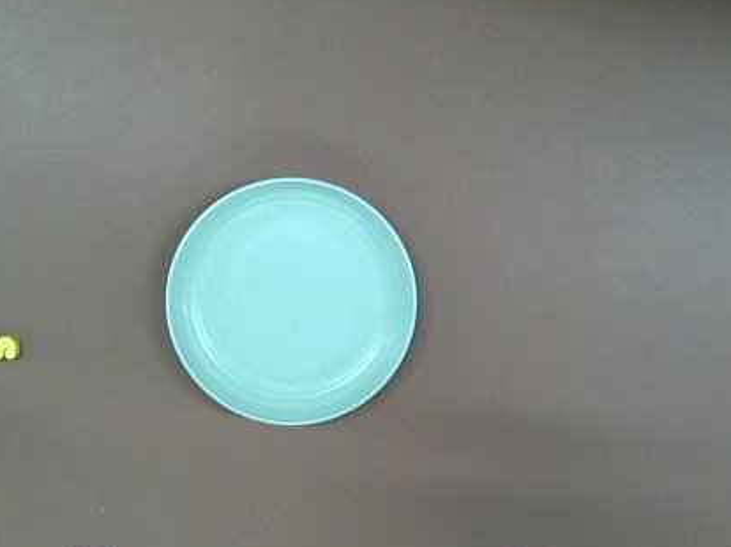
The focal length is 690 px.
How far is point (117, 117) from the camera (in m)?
0.53
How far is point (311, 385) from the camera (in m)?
0.57
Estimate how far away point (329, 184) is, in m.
0.56
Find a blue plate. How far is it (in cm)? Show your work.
Location: (290, 284)
Edge pixels: (166, 301), (415, 301)
Apparent span = 415 - 166 = 249 px
Real span ≈ 19.8 cm
Distance = focal length * real span / apparent span = 690 * 19.8 / 249 = 54.9 cm
